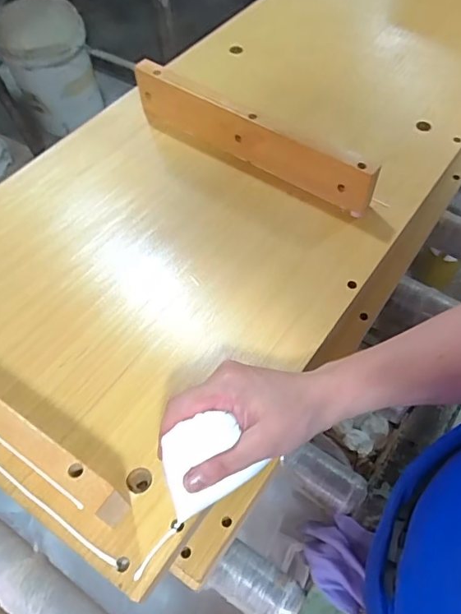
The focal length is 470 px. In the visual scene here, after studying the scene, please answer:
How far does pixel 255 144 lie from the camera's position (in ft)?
1.75

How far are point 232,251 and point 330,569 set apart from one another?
370mm

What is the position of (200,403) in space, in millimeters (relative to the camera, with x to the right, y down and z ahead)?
(-19, 65, 311)

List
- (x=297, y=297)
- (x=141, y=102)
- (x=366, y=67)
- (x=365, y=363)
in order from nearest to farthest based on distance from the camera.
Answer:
1. (x=365, y=363)
2. (x=297, y=297)
3. (x=141, y=102)
4. (x=366, y=67)

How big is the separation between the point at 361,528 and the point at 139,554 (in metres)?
0.31

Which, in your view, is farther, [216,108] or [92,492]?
[216,108]

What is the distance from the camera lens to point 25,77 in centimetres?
167.7

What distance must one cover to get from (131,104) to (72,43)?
1.27m

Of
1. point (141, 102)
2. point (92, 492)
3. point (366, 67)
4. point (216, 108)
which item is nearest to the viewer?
point (92, 492)

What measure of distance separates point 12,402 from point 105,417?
80mm

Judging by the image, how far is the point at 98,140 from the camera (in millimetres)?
584

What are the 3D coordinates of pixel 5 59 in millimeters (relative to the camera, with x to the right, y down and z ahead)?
(-706, -773, 1607)

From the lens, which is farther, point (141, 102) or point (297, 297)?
point (141, 102)

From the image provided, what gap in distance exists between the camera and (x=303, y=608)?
507mm

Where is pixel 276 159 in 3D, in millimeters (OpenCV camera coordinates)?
(52, -159, 532)

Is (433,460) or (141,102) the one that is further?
(141,102)

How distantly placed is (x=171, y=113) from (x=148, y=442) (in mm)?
393

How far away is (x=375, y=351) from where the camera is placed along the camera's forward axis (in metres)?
0.36

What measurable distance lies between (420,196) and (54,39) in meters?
1.51

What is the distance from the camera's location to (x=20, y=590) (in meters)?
0.53

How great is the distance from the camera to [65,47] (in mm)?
1637

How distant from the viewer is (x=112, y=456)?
375mm

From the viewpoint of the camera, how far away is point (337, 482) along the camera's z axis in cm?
56.9
